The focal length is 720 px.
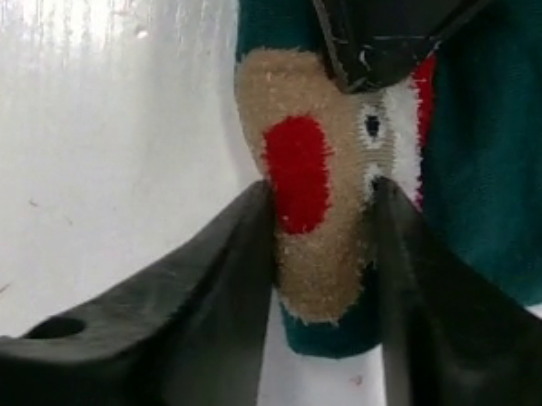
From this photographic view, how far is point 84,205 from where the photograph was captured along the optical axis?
16.3 centimetres

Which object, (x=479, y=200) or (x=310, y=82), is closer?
(x=310, y=82)

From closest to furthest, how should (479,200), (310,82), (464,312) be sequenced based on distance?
(464,312) < (310,82) < (479,200)

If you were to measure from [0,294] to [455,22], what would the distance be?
113 millimetres

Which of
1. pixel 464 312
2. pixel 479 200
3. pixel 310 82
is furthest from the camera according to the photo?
pixel 479 200

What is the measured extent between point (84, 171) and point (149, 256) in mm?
24

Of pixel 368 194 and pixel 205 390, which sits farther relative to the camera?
pixel 368 194

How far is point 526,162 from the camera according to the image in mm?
158

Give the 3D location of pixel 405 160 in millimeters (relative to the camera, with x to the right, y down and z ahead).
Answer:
(28, -9, 146)

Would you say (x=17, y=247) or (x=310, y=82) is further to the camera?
(x=17, y=247)

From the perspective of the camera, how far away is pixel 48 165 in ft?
0.529

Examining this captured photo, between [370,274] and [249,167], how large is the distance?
0.037 metres

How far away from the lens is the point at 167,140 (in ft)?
0.529

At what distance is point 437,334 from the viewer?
75mm

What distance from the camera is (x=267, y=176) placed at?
0.144 meters

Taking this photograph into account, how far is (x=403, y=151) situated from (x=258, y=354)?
4.9 cm

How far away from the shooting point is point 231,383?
0.105 metres

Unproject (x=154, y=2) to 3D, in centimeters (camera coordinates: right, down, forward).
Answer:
(-2.6, -4.4, 15.7)

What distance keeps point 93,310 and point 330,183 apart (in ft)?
0.203

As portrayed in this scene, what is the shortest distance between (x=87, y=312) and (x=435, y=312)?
4.1cm

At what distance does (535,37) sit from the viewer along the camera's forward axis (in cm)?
15.2

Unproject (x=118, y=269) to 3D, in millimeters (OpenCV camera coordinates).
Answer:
(-33, 14, 165)

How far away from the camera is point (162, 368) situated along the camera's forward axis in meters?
0.069
